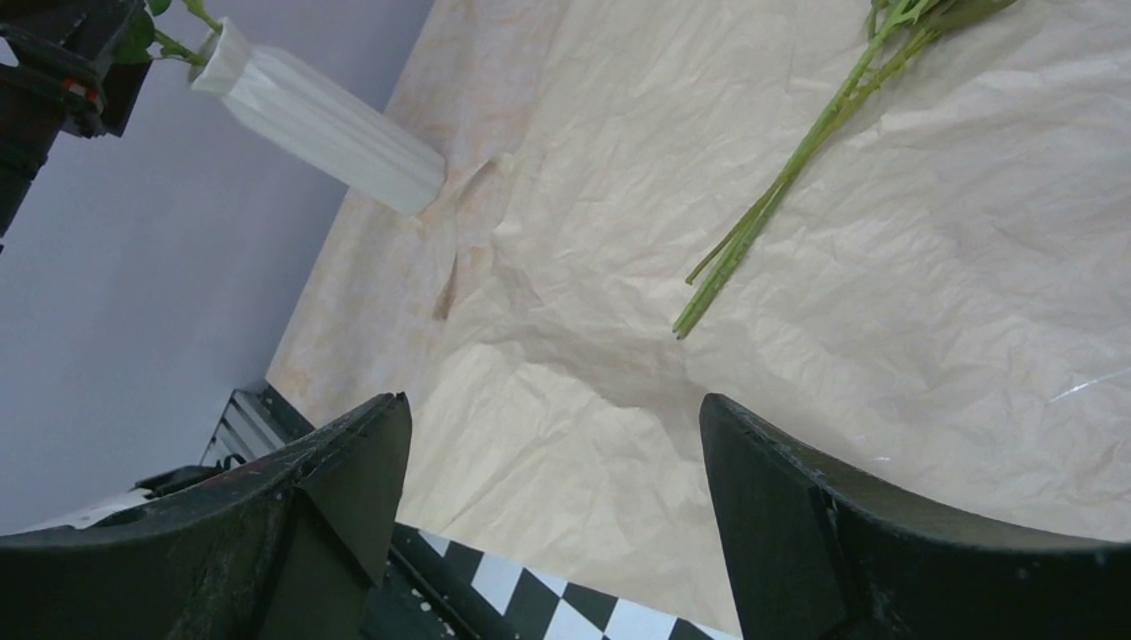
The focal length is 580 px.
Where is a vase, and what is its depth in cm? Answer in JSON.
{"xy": [284, 100], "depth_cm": 50.8}
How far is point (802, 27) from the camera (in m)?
0.409
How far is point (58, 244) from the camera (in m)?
0.633
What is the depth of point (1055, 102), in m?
0.299
